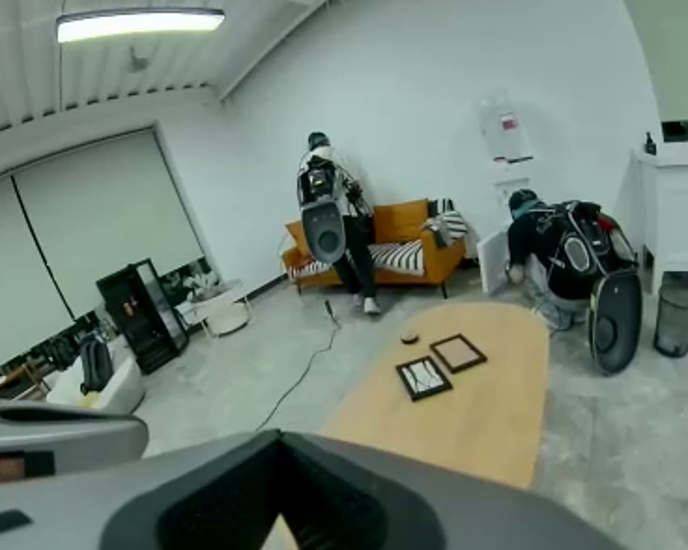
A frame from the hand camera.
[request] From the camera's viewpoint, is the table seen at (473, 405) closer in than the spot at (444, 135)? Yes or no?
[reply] Yes.
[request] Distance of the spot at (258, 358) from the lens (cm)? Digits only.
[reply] 197.1
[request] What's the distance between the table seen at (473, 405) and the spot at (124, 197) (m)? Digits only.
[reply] 3.379
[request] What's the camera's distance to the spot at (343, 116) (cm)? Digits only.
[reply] 243.8
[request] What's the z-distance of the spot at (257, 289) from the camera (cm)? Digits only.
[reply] 349.3
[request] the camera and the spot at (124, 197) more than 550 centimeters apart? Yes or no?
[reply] No.
